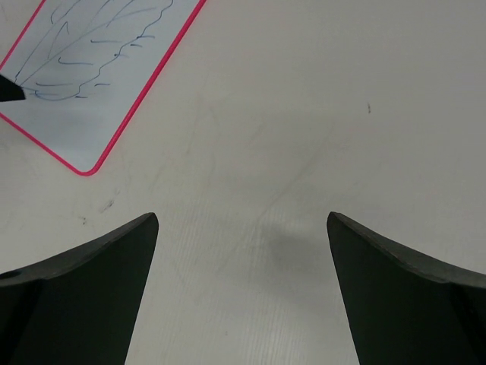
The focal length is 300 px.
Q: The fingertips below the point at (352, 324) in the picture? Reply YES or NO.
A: NO.
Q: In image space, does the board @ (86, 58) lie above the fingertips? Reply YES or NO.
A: YES.
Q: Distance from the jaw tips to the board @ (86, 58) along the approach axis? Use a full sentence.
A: The remaining forward travel before the fingers are even with the board @ (86, 58) is 36.3 centimetres.
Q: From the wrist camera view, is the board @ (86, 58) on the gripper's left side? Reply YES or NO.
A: YES.
